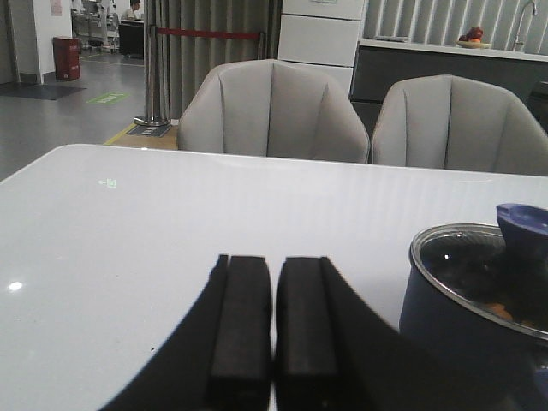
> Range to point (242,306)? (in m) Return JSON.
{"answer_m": 0.09}
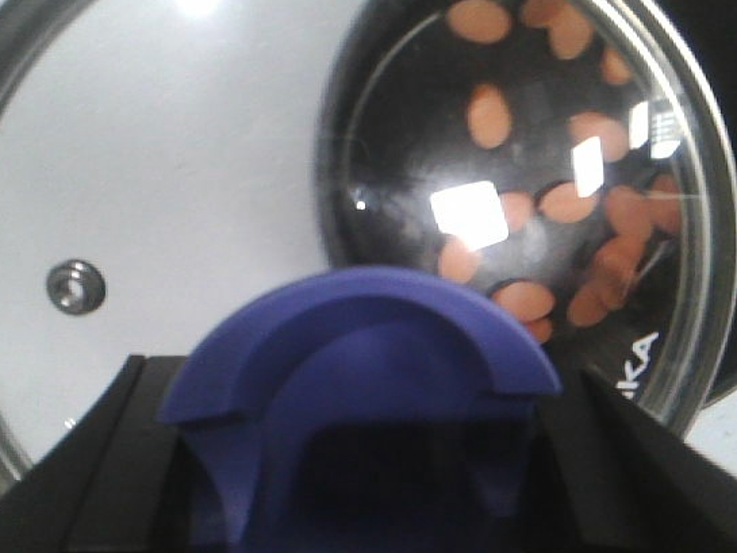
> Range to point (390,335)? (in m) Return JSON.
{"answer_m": 0.10}
